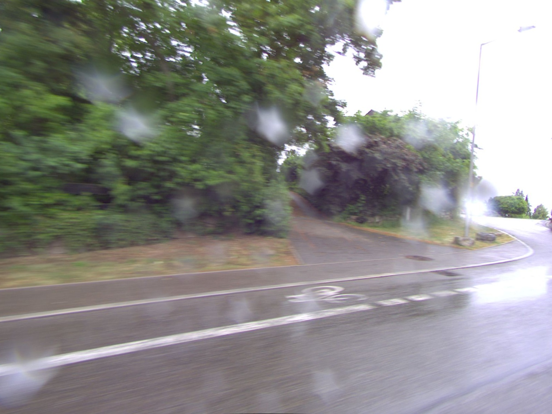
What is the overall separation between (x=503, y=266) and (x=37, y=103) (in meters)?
11.4

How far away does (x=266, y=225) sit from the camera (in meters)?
9.99

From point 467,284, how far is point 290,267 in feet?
11.5

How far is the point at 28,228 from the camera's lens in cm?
655

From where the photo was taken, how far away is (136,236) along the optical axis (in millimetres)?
8125

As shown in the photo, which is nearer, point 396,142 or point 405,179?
point 396,142

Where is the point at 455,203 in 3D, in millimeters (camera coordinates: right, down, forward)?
(12630, -223, 24171)

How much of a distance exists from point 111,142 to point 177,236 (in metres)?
2.79

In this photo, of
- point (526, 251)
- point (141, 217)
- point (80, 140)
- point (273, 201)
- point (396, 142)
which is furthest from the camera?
point (396, 142)

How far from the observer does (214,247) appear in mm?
8635

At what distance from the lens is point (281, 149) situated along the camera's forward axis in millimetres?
17260

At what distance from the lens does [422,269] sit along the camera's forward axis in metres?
8.12

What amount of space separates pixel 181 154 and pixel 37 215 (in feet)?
10.4

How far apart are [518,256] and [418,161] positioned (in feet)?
22.4

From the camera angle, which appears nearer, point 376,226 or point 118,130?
point 118,130

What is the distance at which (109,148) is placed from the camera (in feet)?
27.6

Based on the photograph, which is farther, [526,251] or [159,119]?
[526,251]

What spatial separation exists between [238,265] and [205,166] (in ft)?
8.69

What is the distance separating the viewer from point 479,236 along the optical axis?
1402 centimetres

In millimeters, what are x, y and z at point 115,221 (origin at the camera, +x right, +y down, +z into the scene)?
(-3703, 315, 7742)

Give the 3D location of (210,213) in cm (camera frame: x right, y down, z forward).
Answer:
(-189, 18, 980)

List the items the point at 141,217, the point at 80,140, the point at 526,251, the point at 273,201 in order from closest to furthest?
1. the point at 80,140
2. the point at 141,217
3. the point at 273,201
4. the point at 526,251

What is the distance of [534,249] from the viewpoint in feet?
40.4
